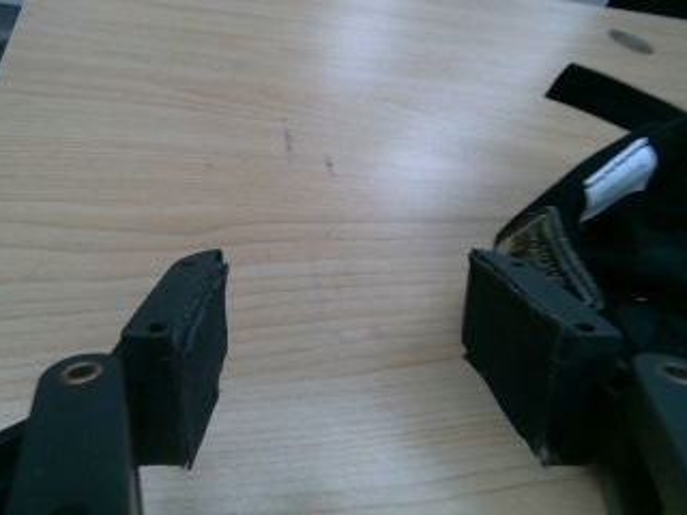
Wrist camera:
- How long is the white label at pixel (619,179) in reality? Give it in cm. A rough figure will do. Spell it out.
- three centimetres
